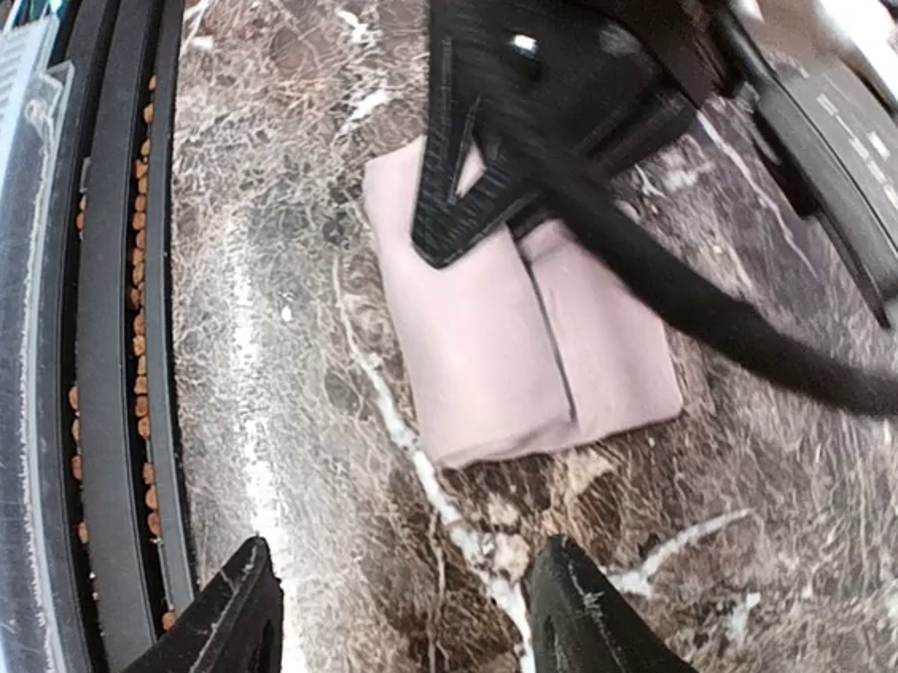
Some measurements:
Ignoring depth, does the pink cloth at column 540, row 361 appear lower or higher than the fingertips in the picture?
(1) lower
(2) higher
2

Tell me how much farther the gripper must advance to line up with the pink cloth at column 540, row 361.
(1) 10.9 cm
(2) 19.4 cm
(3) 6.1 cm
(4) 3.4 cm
3

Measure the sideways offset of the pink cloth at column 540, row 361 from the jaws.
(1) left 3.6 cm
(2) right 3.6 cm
2

